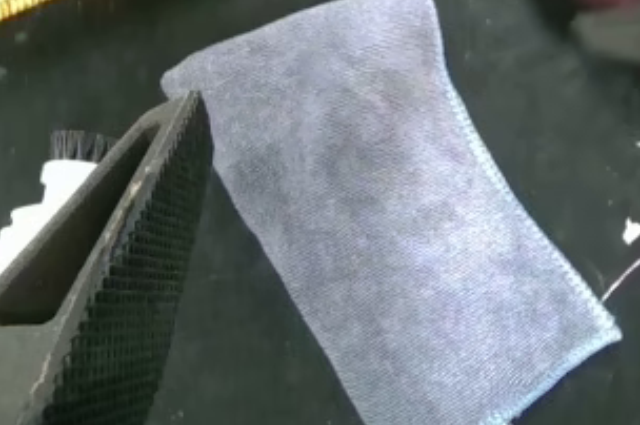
Check the length of the cloth @ (453, 316). -> It measures roughly 16.8 cm.
